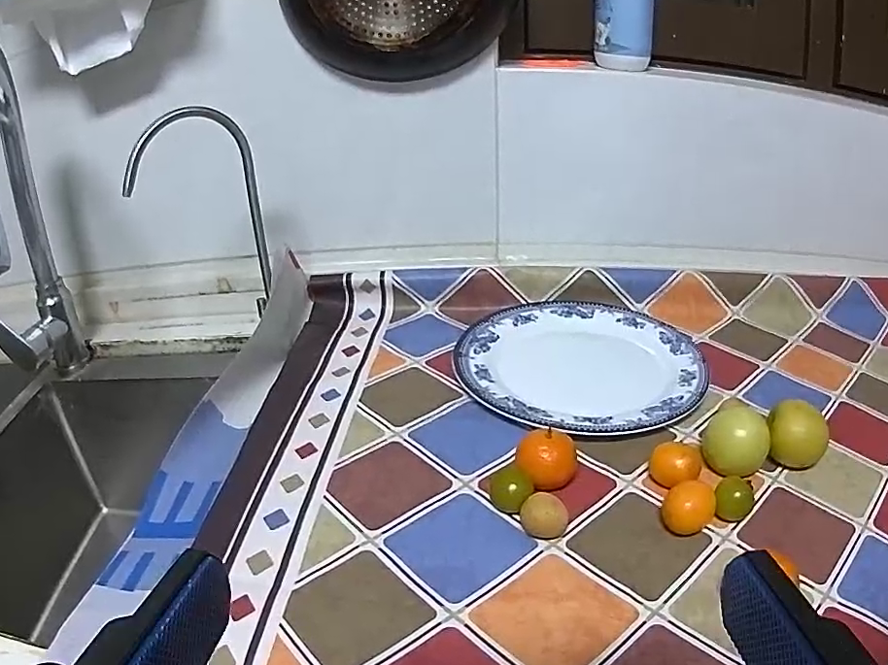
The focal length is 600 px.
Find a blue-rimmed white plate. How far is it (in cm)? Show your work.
Location: (570, 367)
Edges: (453, 360), (708, 375)
Size in the image = √((708 − 453)² + (375 − 360)²) = 255 px
Real size ≈ 21.9 cm
Distance = focal length × real size ÷ size in the image = 600 × 21.9 ÷ 255 = 51.5 cm
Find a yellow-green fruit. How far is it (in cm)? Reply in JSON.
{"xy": [798, 432], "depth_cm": 37.4}
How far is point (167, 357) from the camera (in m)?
0.59
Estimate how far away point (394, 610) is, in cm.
30.7
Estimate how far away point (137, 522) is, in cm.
38.4
